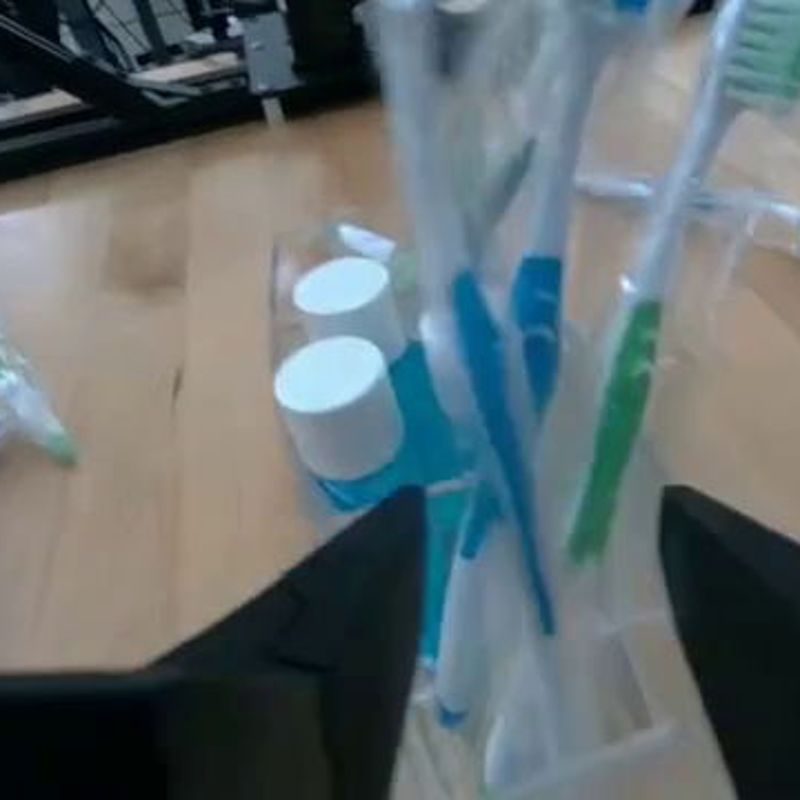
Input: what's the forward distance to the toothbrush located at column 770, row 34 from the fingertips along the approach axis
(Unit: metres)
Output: The toothbrush located at column 770, row 34: 0.025 metres.
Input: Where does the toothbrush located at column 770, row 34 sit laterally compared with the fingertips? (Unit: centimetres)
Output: 3.3 centimetres right.
